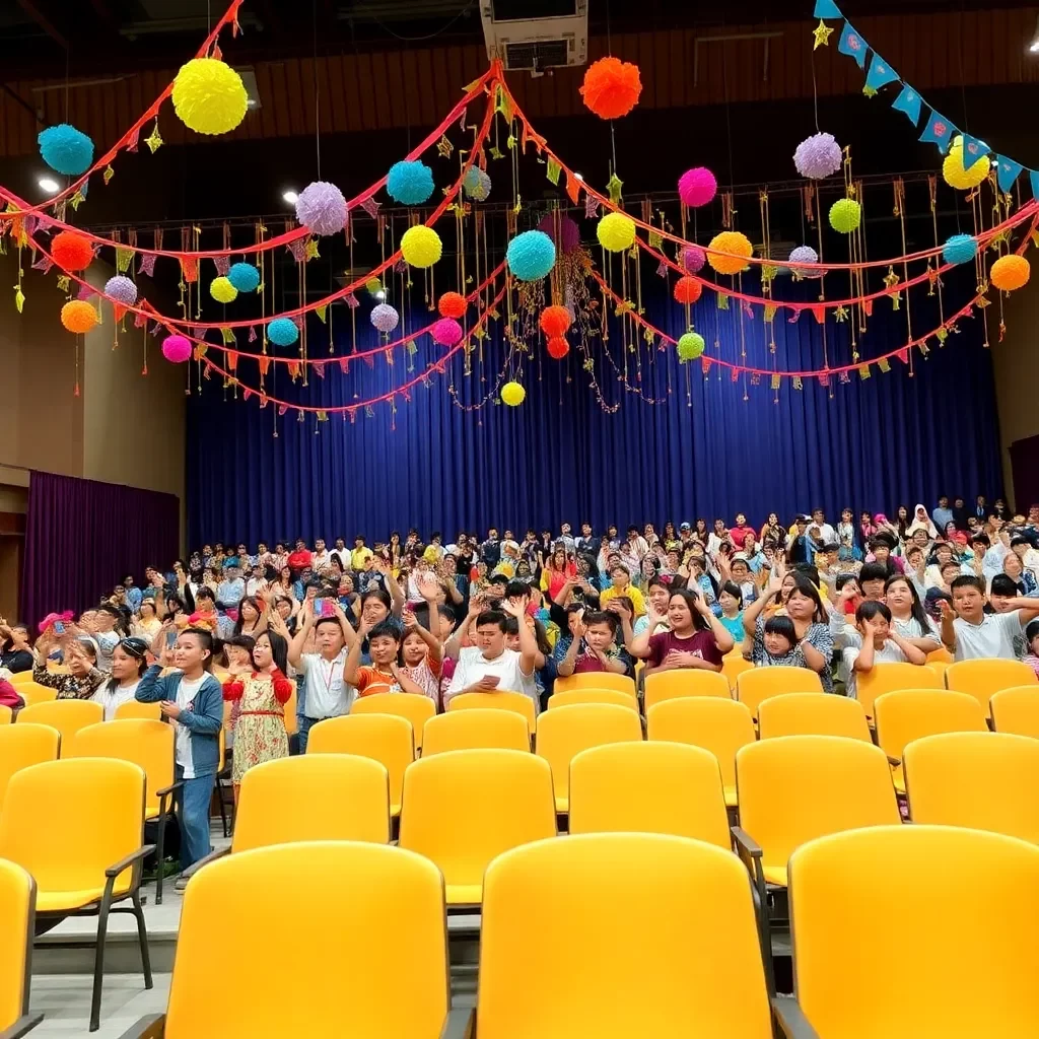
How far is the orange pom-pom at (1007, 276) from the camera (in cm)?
622.7
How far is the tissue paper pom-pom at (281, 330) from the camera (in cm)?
743.0
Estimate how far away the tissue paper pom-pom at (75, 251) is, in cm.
591.0
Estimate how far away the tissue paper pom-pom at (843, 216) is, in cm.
655.9
